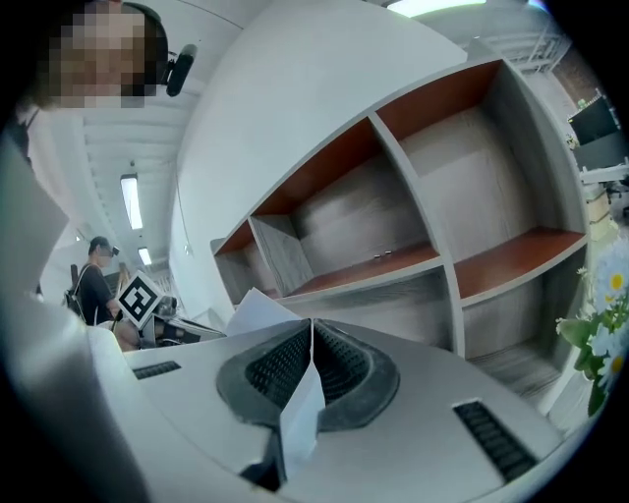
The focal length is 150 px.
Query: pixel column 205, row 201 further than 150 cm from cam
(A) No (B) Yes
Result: A
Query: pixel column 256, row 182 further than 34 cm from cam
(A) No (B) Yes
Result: B
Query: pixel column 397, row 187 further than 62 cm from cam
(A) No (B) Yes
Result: A
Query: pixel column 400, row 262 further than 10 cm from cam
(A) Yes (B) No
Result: A
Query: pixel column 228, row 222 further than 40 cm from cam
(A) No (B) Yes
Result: B
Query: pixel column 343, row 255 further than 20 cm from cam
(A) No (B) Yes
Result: B
